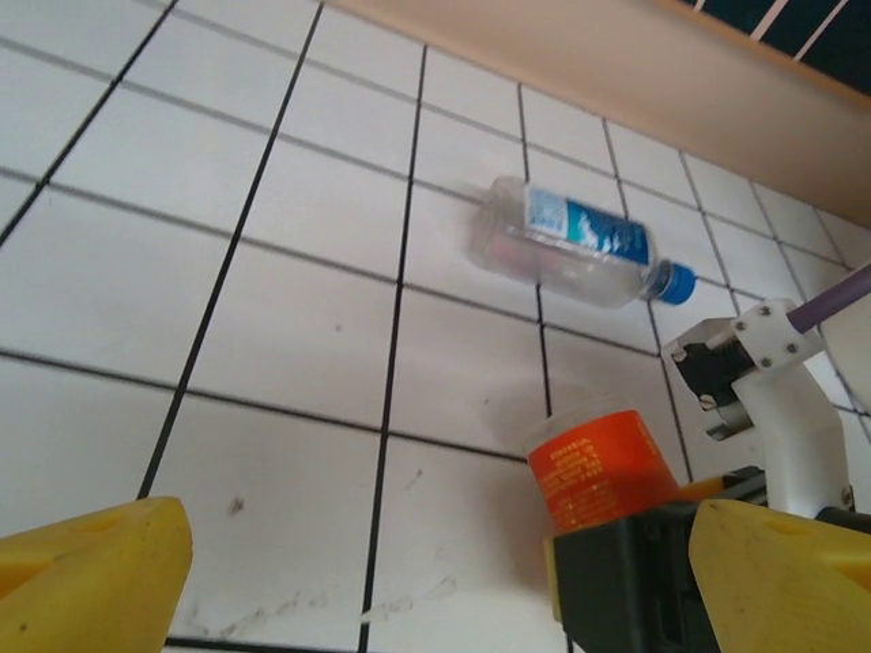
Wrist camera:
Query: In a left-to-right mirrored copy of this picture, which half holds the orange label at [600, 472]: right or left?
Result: left
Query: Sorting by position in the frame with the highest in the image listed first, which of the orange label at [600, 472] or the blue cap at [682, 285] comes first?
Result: the blue cap
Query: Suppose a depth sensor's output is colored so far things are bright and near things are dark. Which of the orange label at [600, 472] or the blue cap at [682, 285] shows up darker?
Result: the orange label
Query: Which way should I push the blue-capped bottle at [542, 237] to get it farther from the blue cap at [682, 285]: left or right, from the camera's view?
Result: left
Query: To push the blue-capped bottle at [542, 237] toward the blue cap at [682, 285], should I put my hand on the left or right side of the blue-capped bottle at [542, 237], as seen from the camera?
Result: left
